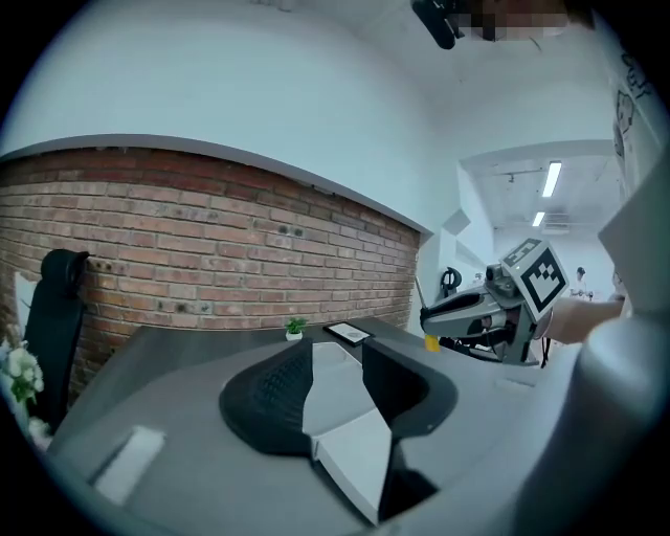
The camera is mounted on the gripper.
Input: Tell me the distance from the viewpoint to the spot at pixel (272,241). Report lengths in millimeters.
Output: 627 mm
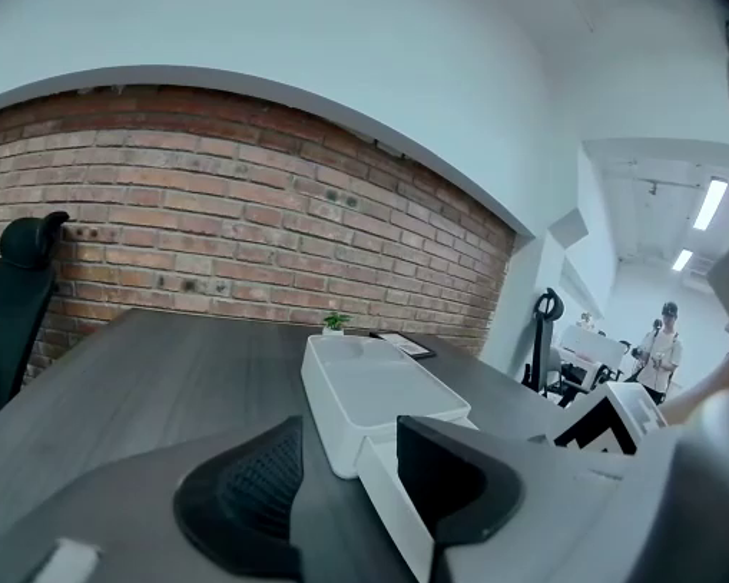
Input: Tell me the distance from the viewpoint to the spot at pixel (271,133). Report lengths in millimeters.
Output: 544 mm
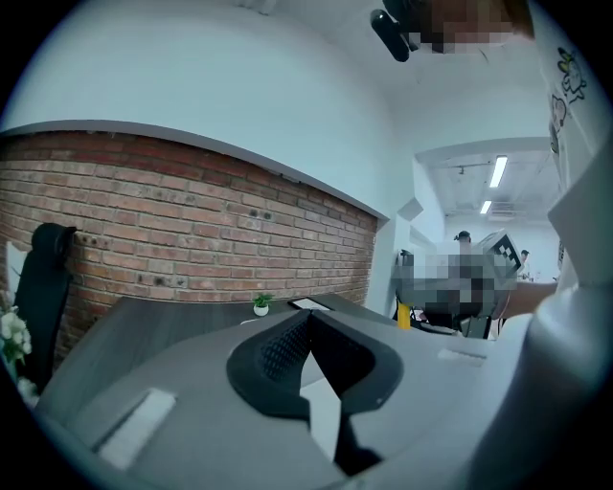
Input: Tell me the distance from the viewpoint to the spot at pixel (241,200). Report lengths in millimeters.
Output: 614 mm
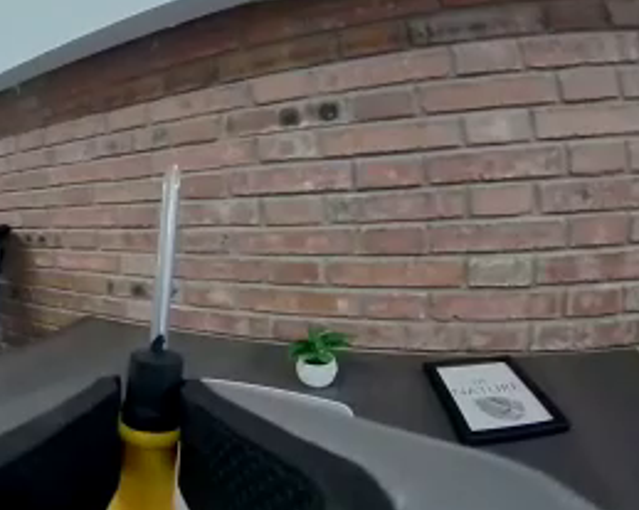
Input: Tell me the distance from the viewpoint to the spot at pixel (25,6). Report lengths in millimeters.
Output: 541 mm
